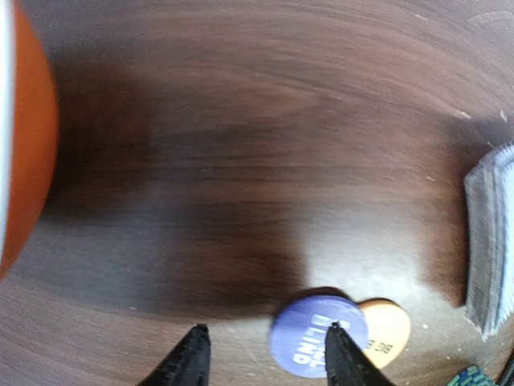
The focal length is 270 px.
How much more must the gripper move forward for its fingers to be level with the purple button disc?
1.3 cm

Sideways move to line up with the purple button disc, please.
right 1.5 cm

